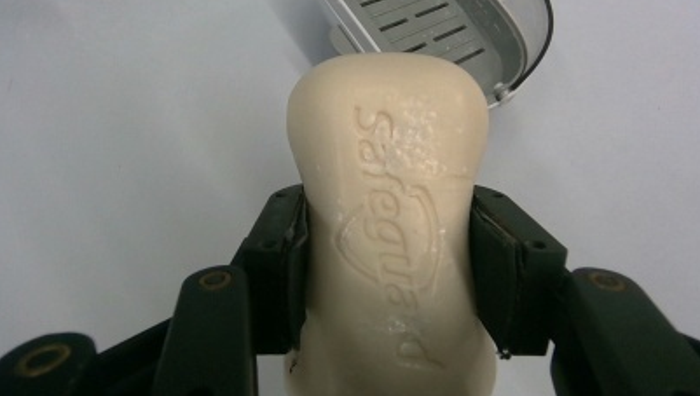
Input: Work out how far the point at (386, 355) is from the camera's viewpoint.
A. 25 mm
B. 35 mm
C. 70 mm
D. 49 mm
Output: C. 70 mm
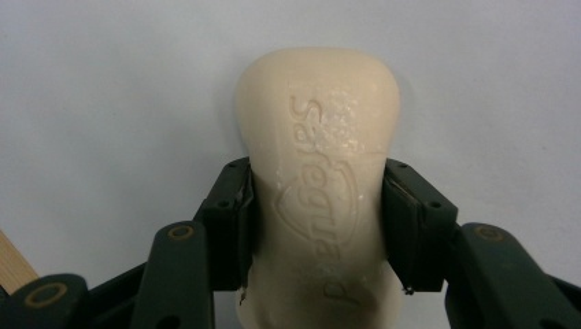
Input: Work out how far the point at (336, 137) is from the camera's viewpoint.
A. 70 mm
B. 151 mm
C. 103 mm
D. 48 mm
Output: A. 70 mm
